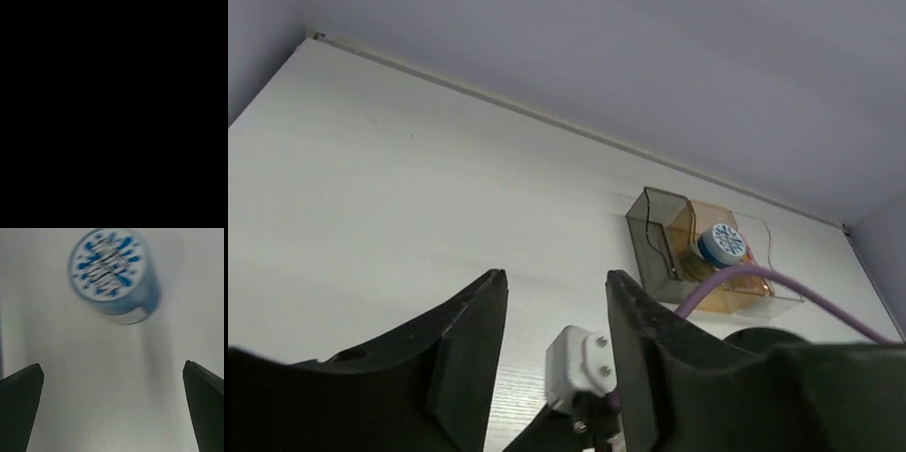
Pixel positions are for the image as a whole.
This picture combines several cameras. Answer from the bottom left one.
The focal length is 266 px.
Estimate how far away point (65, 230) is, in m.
0.297
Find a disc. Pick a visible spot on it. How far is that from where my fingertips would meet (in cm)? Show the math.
Where the fingertips would meet: pixel (112, 368), depth ≈ 14.9 cm
Disc: pixel (112, 272), depth ≈ 19.8 cm
Ahead = object depth - fingertip depth = 19.8 - 14.9 = 4.9 cm
Right of the fingertips ≈ -0.2 cm
Down from the fingertips ≈ -6.5 cm
Straight-line distance = sqrt(ahead^2 + right^2 + down^2) = sqrt(4.9^2 + (-0.2)^2 + (-6.5)^2) = 8.1 cm
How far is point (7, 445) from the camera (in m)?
0.105
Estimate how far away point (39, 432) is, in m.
0.262
